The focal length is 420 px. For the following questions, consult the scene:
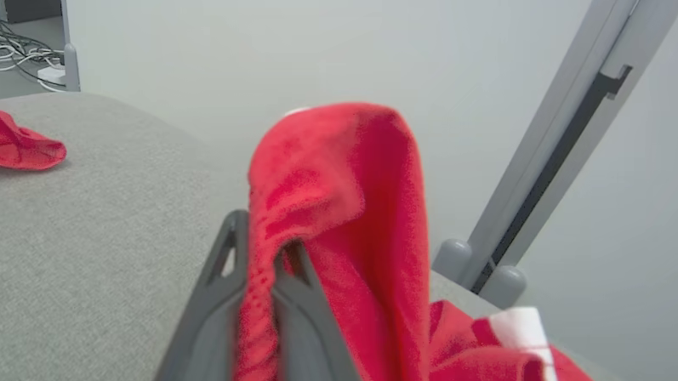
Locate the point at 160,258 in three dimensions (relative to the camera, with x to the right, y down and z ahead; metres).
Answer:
(-0.117, 0.044, 0.257)

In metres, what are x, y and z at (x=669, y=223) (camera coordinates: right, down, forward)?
(0.329, 0.033, 0.470)

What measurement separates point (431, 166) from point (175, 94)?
1.706 ft

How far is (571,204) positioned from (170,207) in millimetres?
437

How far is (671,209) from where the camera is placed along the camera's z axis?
1.530ft

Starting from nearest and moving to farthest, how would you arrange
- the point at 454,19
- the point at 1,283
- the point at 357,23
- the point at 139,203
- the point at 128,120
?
the point at 1,283
the point at 139,203
the point at 128,120
the point at 454,19
the point at 357,23

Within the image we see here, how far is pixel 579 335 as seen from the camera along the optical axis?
0.550 m

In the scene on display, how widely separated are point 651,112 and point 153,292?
483 mm

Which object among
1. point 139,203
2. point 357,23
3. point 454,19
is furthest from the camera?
point 357,23

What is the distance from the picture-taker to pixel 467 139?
54.4cm

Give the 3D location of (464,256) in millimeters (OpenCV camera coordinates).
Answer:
(161, 87, 581)

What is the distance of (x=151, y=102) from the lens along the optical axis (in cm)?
83.8

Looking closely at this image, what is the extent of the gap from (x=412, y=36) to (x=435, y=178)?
181mm

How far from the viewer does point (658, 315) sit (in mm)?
499

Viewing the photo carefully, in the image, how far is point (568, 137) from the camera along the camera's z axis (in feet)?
1.643

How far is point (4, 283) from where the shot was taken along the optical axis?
0.205 metres

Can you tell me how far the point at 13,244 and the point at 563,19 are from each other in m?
0.528

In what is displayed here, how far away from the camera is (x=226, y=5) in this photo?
662 millimetres

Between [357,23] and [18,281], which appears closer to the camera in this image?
[18,281]

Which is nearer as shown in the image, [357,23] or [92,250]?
[92,250]

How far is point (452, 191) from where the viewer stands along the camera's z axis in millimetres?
572

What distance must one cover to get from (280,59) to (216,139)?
0.216 metres

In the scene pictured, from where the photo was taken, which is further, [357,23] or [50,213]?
[357,23]
